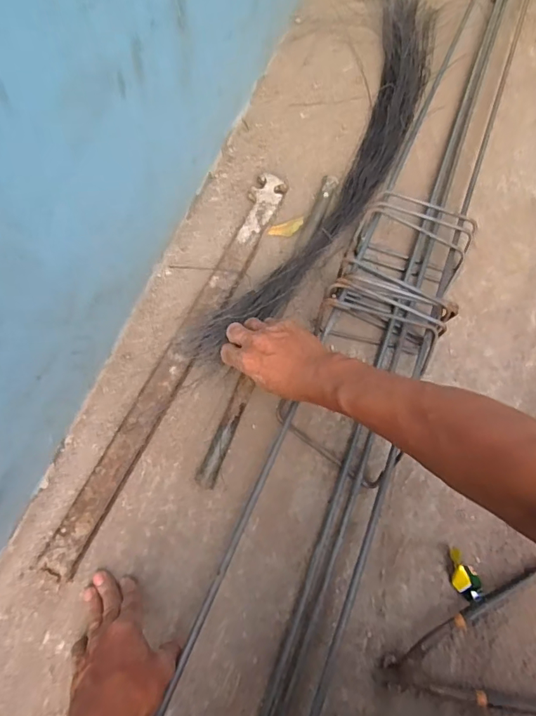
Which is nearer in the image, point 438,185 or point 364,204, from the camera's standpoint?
point 364,204

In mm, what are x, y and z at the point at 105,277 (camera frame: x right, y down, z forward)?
(-178, -88, 515)

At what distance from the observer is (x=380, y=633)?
1.559 feet

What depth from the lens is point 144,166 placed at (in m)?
0.521

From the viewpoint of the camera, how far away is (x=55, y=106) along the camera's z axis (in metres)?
0.361

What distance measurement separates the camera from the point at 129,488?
1.721 ft

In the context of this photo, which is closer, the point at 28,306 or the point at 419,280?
the point at 28,306

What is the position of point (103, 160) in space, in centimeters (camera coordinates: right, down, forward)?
(-15.3, -18.2, 44.2)

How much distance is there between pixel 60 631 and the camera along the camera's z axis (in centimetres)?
46.0

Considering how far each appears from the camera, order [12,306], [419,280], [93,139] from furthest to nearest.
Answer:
1. [419,280]
2. [93,139]
3. [12,306]

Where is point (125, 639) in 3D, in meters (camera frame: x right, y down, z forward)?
(-0.123, 0.243, 0.386)

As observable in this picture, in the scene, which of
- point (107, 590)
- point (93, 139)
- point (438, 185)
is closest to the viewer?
point (93, 139)

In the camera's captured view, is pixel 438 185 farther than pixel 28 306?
Yes

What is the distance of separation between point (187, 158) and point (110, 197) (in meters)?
0.182

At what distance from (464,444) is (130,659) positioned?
12.58 inches

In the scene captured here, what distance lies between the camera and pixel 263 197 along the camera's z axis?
2.272ft

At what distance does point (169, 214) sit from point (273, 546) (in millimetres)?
430

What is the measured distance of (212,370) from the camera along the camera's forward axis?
579 mm

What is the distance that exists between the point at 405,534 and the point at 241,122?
66.3 cm

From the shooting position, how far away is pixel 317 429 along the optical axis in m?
0.569

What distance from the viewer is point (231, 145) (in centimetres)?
74.8

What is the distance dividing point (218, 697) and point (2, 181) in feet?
1.631

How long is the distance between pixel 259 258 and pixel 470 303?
310 mm
